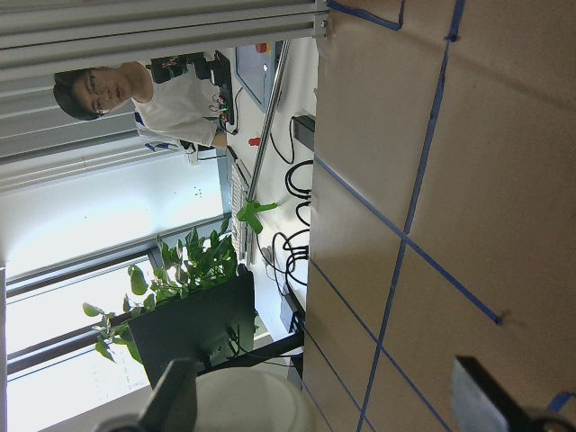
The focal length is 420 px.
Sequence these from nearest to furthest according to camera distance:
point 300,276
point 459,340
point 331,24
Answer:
point 459,340 < point 331,24 < point 300,276

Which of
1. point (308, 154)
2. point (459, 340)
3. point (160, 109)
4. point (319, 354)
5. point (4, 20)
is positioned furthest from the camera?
point (160, 109)

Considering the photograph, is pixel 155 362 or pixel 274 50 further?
pixel 155 362

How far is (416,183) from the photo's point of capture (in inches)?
19.92

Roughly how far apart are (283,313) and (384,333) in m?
0.62

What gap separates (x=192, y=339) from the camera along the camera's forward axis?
106.8cm

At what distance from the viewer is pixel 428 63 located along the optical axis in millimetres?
434

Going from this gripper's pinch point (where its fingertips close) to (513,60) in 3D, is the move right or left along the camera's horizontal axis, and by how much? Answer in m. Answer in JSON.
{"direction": "right", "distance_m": 0.176}

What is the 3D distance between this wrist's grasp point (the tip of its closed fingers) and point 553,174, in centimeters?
29.7

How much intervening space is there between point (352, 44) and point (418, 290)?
1.106 ft

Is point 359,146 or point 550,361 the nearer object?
point 550,361

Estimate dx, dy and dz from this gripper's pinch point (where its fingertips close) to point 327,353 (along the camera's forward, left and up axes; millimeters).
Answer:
(787, -67, -258)

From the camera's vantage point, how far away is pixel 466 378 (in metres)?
0.13

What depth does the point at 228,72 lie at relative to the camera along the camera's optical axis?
1.17 metres

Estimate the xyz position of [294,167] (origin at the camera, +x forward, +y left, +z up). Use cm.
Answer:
(81.7, -0.4, 9.0)

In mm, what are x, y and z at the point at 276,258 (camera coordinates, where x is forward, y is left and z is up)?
(1263, 49, -138)

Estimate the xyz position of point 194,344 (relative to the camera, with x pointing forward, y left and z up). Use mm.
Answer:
(1084, 255, -341)

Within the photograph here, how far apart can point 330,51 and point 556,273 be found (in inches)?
15.60

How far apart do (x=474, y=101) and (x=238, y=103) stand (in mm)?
871

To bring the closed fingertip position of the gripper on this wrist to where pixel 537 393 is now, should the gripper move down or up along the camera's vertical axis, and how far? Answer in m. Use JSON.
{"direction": "down", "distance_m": 0.130}

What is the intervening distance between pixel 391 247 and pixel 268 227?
0.69 metres

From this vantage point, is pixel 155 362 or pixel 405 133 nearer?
pixel 405 133

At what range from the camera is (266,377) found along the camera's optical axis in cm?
18.2

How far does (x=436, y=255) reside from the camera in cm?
51.2

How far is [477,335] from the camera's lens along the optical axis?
489mm

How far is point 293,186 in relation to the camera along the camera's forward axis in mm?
854

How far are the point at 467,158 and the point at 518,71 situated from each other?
0.10m
